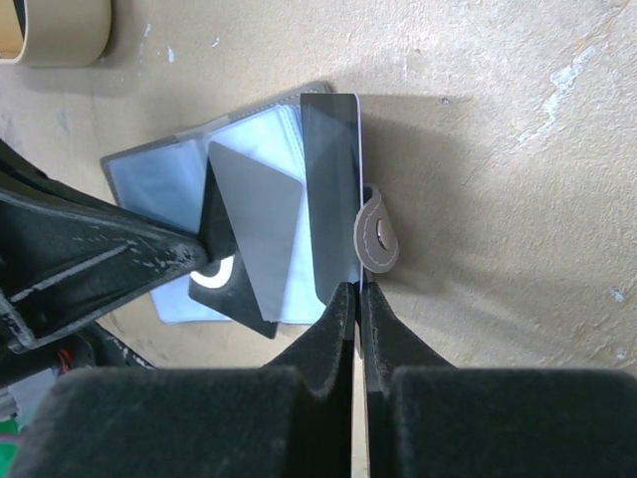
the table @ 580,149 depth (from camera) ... 115mm
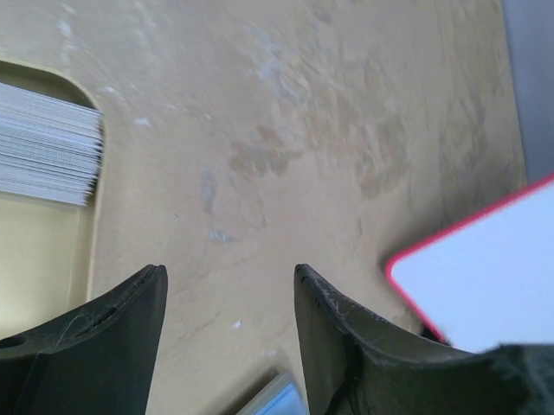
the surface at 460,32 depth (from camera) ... 442mm
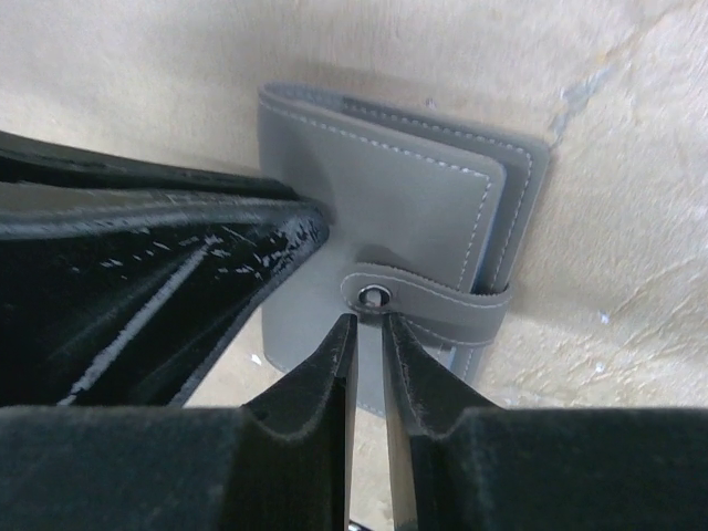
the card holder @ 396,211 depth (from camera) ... 131mm
